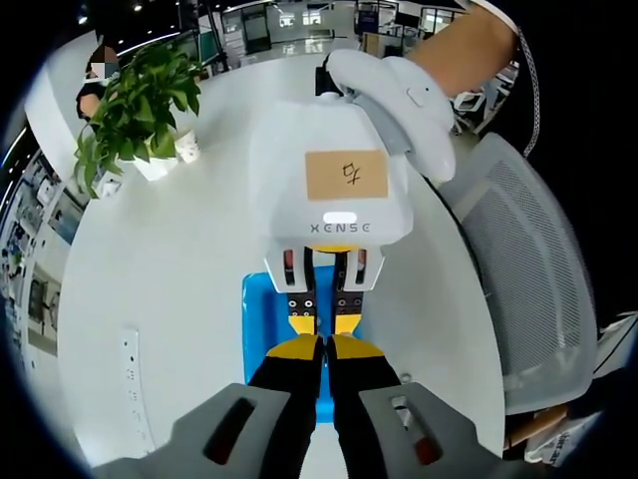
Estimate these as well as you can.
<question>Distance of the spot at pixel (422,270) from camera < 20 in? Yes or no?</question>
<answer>yes</answer>
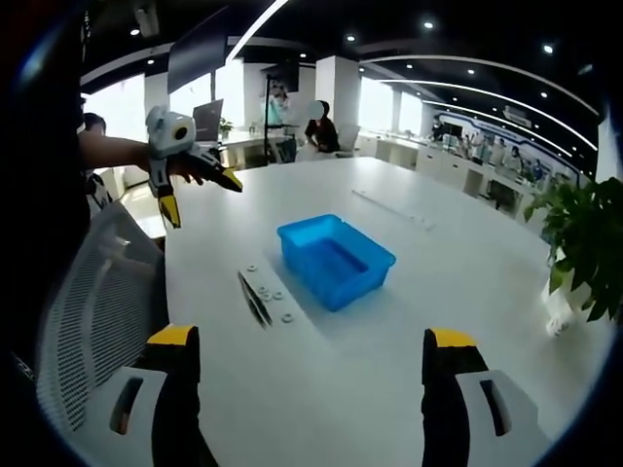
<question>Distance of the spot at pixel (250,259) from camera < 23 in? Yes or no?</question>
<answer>yes</answer>
